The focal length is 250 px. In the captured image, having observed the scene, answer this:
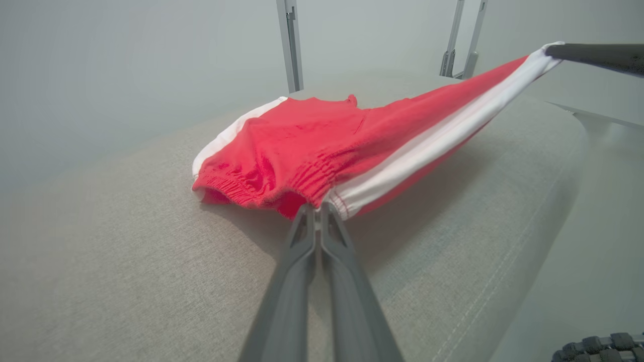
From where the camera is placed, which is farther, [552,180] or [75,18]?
[75,18]

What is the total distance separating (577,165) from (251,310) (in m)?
0.41

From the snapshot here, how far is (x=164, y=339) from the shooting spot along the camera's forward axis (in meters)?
0.15

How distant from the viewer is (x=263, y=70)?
0.73 meters

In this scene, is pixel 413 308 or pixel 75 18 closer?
pixel 413 308

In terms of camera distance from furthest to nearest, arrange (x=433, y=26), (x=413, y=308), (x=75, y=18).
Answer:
(x=433, y=26) → (x=75, y=18) → (x=413, y=308)

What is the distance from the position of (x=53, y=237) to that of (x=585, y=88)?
62.27 inches

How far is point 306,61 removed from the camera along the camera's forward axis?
817 millimetres

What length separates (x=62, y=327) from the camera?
0.510ft

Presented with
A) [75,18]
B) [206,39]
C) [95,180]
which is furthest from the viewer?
[206,39]

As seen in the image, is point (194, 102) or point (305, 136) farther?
point (194, 102)

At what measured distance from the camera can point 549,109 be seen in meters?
0.40

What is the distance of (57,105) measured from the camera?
1.573 feet

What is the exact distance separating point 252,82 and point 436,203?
672 millimetres

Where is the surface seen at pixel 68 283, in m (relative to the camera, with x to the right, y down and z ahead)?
(-0.192, 0.070, 0.179)

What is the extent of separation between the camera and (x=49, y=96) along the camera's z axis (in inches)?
18.25

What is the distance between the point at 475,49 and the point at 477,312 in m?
1.44

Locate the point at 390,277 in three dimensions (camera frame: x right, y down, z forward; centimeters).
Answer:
(5.2, 6.4, 18.4)

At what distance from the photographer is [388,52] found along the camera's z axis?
102.7cm

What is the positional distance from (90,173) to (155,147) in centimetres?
8.2

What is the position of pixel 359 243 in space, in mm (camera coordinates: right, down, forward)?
(32, 42, 206)

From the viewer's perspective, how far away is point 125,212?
23.5 centimetres

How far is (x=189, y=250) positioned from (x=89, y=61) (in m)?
0.56
